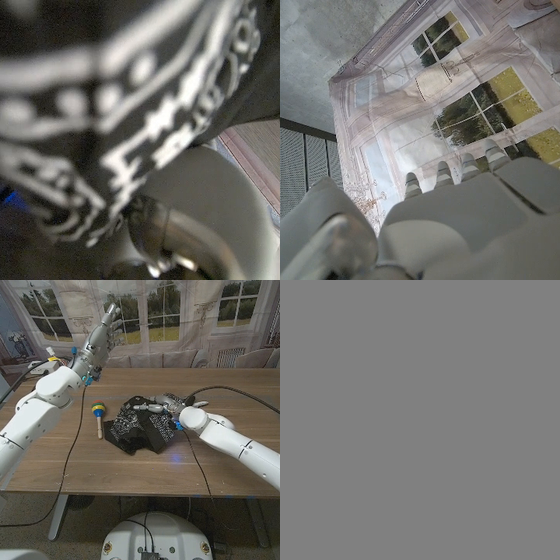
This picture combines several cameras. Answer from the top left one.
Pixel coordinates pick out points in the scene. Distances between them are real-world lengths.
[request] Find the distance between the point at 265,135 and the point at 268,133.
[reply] 3 centimeters
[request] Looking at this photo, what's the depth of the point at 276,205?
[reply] 87 centimeters
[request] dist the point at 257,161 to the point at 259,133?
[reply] 98 centimeters
